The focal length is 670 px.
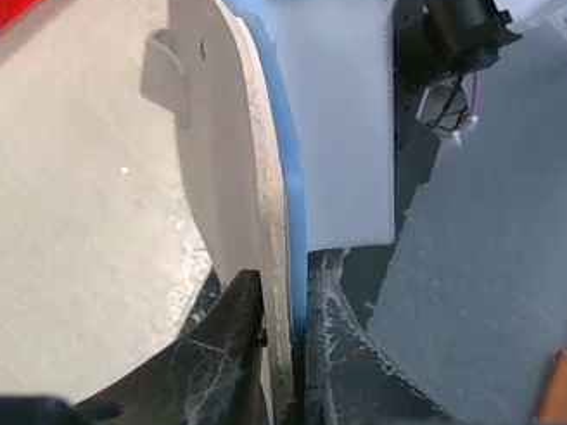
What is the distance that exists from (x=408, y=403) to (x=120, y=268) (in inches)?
17.14

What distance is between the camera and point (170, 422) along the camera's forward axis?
7.3cm

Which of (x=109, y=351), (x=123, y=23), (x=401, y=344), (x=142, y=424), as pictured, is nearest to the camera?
(x=142, y=424)

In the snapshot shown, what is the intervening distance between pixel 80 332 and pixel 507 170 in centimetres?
50.5

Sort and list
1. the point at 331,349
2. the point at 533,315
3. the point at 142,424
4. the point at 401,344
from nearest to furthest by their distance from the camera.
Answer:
the point at 142,424, the point at 331,349, the point at 401,344, the point at 533,315

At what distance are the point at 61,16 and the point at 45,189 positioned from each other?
137mm

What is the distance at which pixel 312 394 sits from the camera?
0.09 m

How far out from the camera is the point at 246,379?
0.11 m

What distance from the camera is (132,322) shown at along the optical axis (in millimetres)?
492

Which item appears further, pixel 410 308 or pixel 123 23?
pixel 410 308

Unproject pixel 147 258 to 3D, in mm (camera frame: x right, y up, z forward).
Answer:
(-100, -33, 509)

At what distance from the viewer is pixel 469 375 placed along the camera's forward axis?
65.1cm

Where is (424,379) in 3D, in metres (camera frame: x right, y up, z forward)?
(0.130, -0.153, 0.619)

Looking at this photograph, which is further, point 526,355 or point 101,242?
point 526,355

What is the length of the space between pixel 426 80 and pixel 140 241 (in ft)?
1.11

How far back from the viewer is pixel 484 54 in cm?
58.9

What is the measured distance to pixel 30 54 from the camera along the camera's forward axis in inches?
19.49

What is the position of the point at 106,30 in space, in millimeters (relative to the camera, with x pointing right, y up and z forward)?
(-140, 144, 533)

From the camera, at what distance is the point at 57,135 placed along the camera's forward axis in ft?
1.62

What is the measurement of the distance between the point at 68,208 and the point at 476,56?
371 millimetres

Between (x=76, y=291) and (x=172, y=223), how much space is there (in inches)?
3.47

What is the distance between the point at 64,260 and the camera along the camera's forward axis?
1.563 ft

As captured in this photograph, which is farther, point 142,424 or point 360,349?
point 360,349
